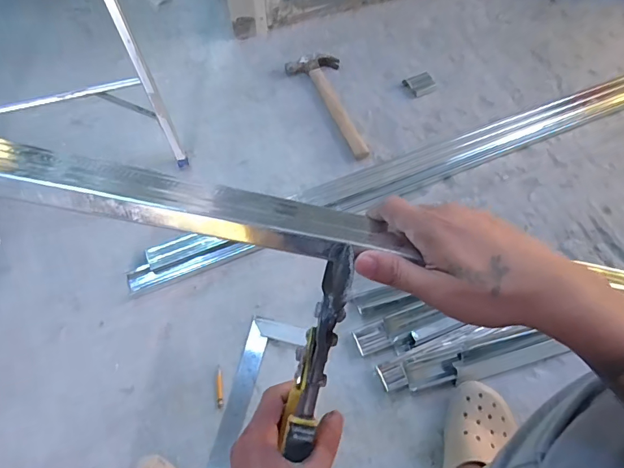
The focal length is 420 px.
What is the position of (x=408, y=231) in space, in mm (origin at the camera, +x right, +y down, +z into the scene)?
(68, -2, 295)

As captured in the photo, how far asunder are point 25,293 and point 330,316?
73.7cm

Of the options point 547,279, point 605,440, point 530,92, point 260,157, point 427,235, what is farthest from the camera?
point 530,92

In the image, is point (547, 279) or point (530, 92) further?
point (530, 92)

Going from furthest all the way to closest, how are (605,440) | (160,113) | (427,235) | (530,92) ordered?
(530,92), (160,113), (605,440), (427,235)

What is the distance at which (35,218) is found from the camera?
0.858 metres

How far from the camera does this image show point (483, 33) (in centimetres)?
113.7

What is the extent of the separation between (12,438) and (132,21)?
97.7 centimetres

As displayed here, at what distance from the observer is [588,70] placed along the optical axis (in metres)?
1.119

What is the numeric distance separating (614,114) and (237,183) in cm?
95.6

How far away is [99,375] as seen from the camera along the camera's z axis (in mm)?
718

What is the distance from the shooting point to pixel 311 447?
1.024 feet

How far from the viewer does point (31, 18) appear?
109.4 cm

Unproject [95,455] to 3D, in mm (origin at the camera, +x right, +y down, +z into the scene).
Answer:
(-349, 357, 673)

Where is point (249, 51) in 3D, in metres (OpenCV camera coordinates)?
(-0.160, -0.469, 1.071)

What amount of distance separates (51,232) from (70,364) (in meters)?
0.281

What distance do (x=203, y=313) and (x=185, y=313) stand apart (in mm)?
33

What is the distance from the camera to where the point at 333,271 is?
29.9cm

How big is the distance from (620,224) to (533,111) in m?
0.341

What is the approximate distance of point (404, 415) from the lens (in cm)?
71.6

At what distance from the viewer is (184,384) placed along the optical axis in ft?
2.417

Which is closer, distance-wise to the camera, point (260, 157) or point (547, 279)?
point (547, 279)
